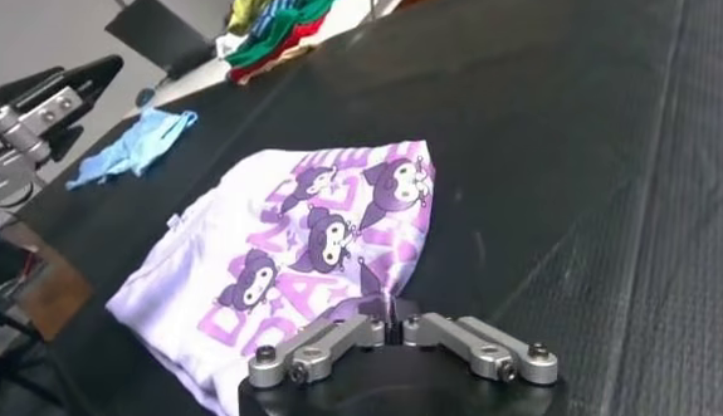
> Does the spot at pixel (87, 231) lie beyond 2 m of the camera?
No
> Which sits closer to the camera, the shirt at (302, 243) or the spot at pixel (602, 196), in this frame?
spot at pixel (602, 196)
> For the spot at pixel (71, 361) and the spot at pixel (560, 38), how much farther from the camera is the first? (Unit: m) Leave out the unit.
0.071
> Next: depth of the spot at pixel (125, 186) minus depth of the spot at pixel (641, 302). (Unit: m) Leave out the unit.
0.666
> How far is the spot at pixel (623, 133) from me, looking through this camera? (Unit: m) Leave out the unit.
0.226
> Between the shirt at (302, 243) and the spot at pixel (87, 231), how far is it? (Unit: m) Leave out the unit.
0.657
